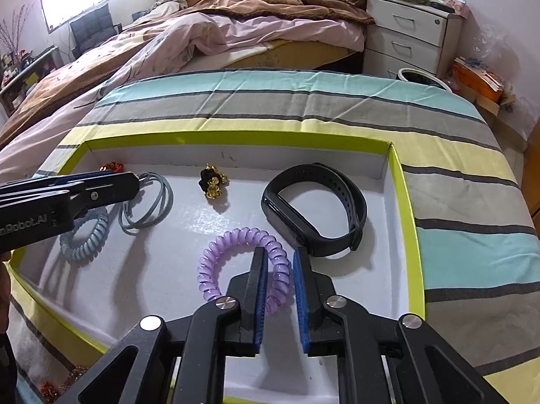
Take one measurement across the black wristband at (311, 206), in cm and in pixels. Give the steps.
True span: about 6.2 cm
Edges: (266, 186), (362, 230)
Apparent span = sqrt((362 - 266)^2 + (230 - 186)^2) = 106 px
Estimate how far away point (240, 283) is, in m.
0.096
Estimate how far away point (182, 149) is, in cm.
18.1
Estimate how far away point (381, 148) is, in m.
0.150
